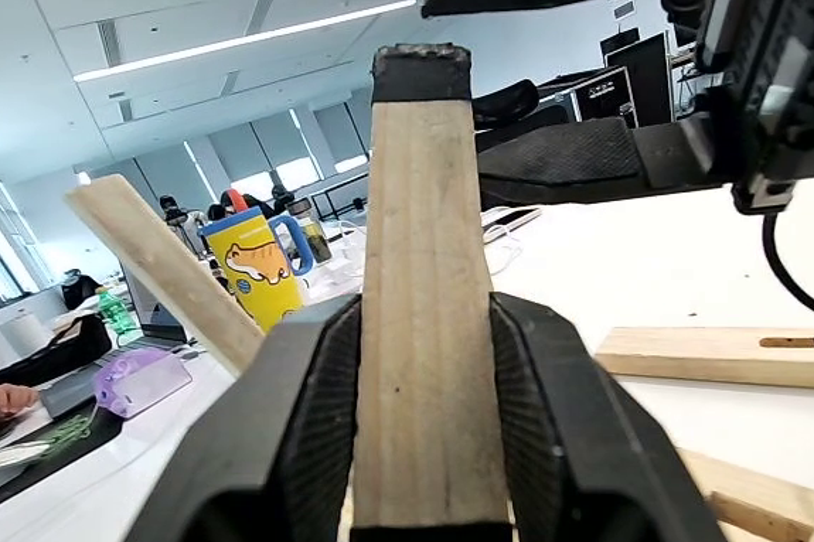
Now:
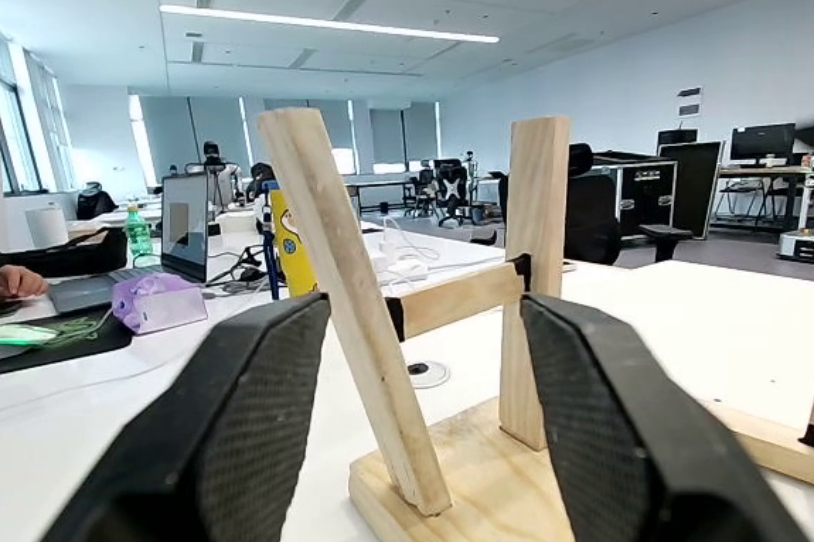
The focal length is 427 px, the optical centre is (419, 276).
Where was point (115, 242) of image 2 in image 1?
[92, 329]
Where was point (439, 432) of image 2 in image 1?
hidden
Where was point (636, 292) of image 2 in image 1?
[602, 219]
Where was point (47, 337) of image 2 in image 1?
[42, 449]
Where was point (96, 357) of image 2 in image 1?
[94, 453]
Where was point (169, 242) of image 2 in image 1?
[144, 313]
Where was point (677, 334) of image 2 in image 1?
[646, 253]
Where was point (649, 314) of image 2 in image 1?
[617, 240]
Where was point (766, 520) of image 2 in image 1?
on the gripper
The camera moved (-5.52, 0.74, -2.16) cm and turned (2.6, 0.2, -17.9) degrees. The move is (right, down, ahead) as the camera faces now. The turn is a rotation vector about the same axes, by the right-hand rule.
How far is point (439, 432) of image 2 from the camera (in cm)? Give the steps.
In image 1: hidden, so can't triangulate
Depth by eye ≈ 30.0 cm
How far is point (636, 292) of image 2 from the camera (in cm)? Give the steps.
In image 1: (602, 219)
Lens distortion: small
With the camera's turn undone = (602, 219) rotated by (-2.6, -0.2, 17.9) degrees = (606, 297)
Disparity in x = 606 - 636 = -30 px
Pixels from centre = 606 - 419 = 187 px
Depth = (focal length · move right - pixels from centre · move ahead) / disparity = (427 · (-5.52) - 187 · (-2.16)) / (-30) = (-2357.04 - (-403.92)) / (-30) = -1953.12 / (-30) = 65.1 cm
